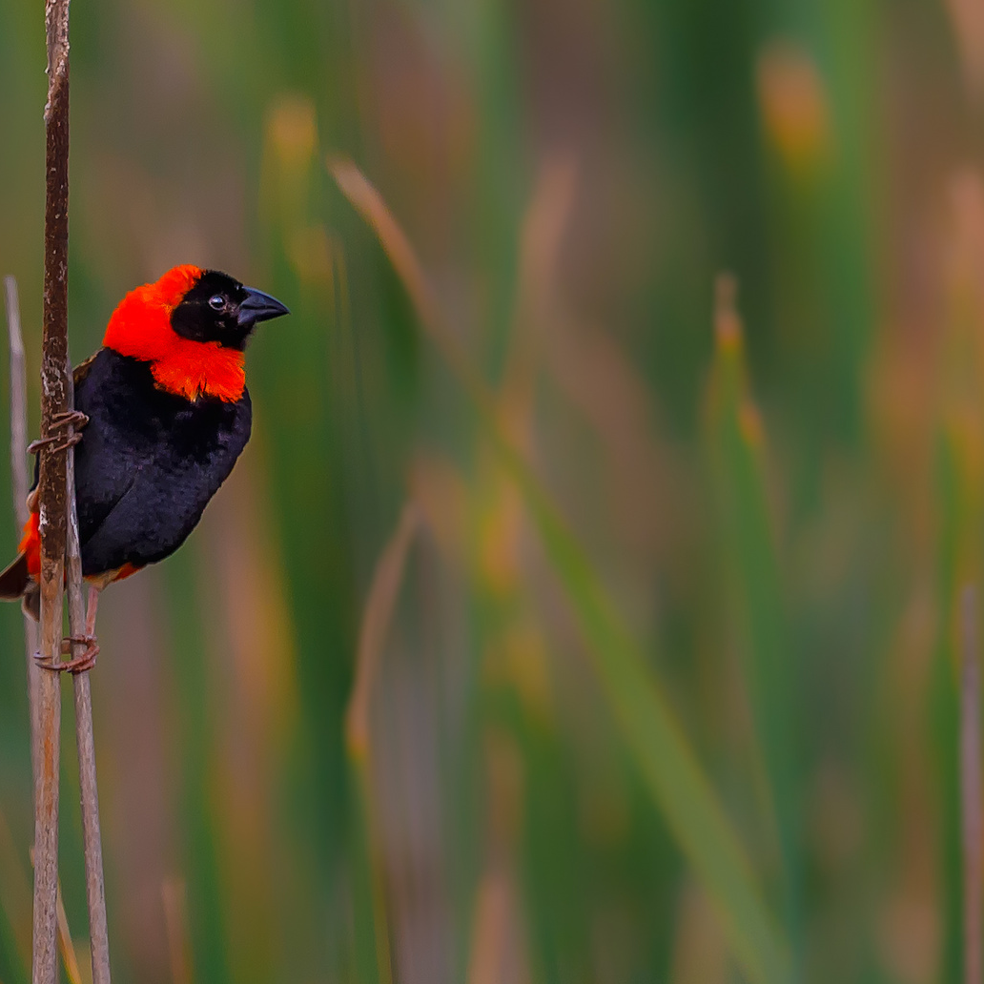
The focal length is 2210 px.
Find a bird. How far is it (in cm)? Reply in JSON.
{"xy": [149, 431], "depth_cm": 56.6}
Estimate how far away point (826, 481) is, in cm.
79.1
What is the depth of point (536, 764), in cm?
71.4
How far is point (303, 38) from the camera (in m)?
0.686
